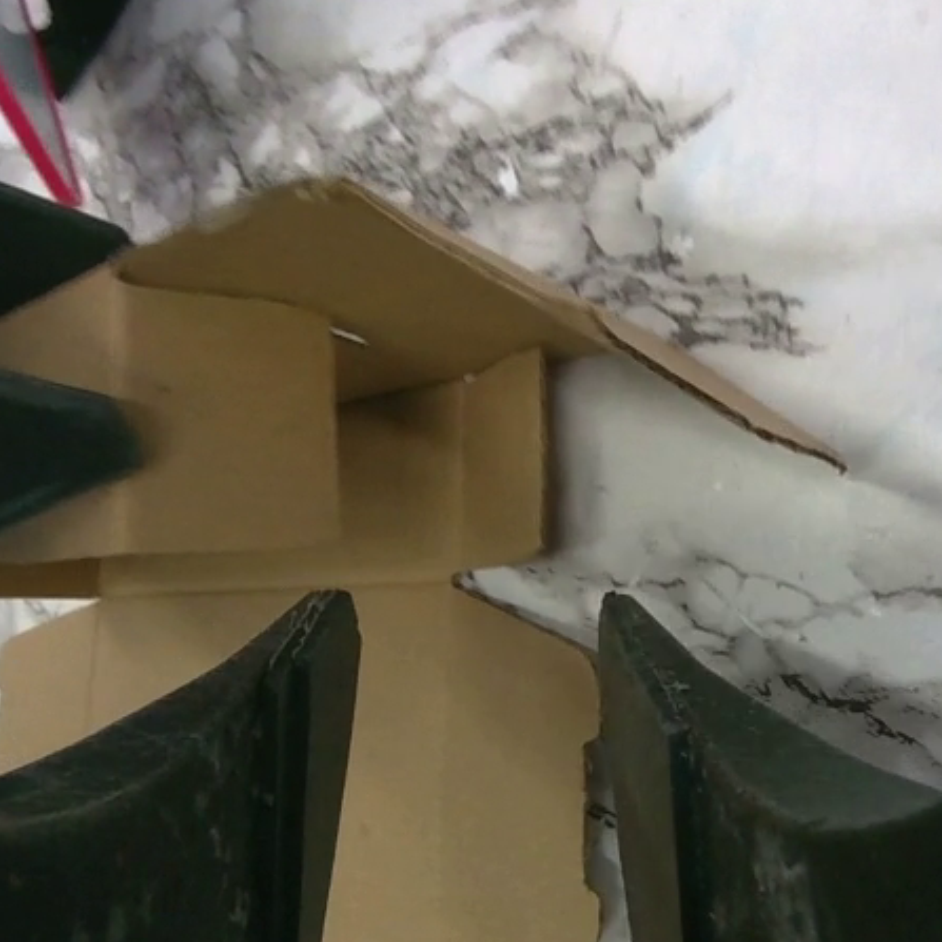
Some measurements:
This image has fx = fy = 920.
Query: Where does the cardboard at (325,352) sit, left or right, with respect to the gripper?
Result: left
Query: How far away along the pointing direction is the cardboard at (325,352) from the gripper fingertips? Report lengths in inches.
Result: 2.1
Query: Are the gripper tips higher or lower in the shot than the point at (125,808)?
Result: higher
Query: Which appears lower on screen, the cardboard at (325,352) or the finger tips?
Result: the finger tips
